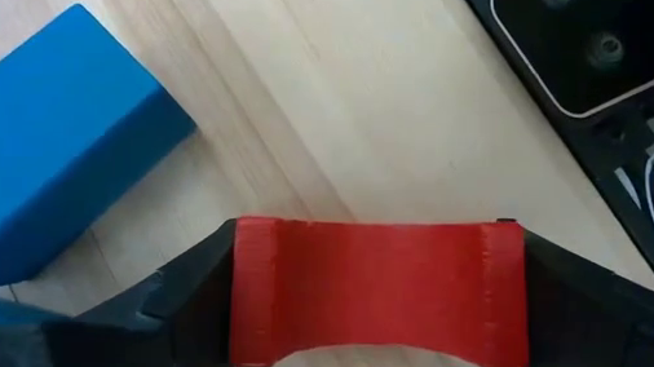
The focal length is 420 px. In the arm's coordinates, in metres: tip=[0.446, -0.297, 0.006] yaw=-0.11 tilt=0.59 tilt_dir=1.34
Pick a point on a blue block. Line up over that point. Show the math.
Blue block: at (42, 150)
Spot straight below the gripper: (374, 238)
Gap right in the picture ≈ -0.073 m
Gap up in the picture ≈ 0.016 m
Picture right, in the arm's axes = (cos(yaw), sin(yaw)) = (cos(-0.11), sin(-0.11)) = (0.994, -0.110)
Picture up, in the arm's axes = (-sin(yaw), cos(yaw)) = (0.110, 0.994)
Move = gap right * picture right + gap up * picture up = -0.073 * (0.994, -0.110) + 0.016 * (0.110, 0.994) = (-0.071, 0.024) m
Goal = tip + move = (0.446, -0.297) + (-0.071, 0.024) = (0.375, -0.273) m
Distance to move = sqrt((-0.071)^2 + 0.024^2) = 0.075 m
Already lined up (within 0.02 m)? 0.075 >= 0.02, so no
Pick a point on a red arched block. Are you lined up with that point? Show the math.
Red arched block: at (379, 291)
Spot straight below the gripper: (374, 238)
Gap right in the picture ≈ -0.003 m
Gap up in the picture ≈ -0.012 m
Picture right, in the arm's axes = (cos(yaw), sin(yaw)) = (cos(-0.11), sin(-0.11)) = (0.994, -0.110)
Picture up, in the arm's axes = (-sin(yaw), cos(yaw)) = (0.110, 0.994)
Move = gap right * picture right + gap up * picture up = -0.003 * (0.994, -0.110) + (-0.012) * (0.110, 0.994) = (-0.004, -0.012) m
Goal = tip + move = (0.446, -0.297) + (-0.004, -0.012) = (0.442, -0.309) m
Distance to move = sqrt((-0.004)^2 + (-0.012)^2) = 0.013 m
Lined up (within 0.02 m)? 0.013 < 0.02, so yes
